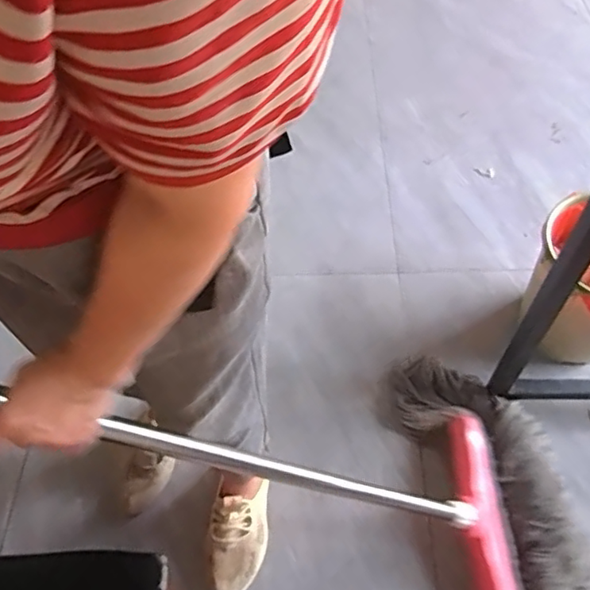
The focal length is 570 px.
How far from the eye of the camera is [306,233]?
146.3cm

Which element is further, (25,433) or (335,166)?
(335,166)

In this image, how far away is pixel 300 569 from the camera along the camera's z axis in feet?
3.267

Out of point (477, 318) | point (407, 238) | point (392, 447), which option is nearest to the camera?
point (392, 447)

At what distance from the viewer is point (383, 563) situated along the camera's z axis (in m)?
1.018

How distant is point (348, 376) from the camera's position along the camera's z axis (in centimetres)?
116.1

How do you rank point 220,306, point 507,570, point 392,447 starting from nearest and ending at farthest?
point 220,306, point 507,570, point 392,447

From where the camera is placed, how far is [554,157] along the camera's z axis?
4.914 feet

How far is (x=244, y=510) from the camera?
980mm

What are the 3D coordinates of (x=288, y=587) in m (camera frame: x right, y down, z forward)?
(-0.010, 0.488, 0.985)

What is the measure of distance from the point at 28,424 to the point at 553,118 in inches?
62.18

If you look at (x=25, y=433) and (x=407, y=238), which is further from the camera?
(x=407, y=238)

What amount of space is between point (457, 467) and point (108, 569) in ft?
2.049

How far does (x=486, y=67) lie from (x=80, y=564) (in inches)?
66.37

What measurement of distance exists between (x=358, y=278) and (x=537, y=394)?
0.447 m

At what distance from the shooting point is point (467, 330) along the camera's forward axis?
4.025 ft

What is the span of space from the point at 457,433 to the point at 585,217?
0.494 meters

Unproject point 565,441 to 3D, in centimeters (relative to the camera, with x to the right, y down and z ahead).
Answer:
(52.0, 27.8, 109.8)

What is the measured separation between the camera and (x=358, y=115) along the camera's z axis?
5.366 ft

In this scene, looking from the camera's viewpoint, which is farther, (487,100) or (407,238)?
(487,100)

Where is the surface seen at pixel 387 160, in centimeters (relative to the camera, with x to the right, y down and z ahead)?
(25.4, -37.1, 153.0)

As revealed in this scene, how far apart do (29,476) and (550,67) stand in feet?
5.887

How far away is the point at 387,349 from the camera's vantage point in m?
1.205
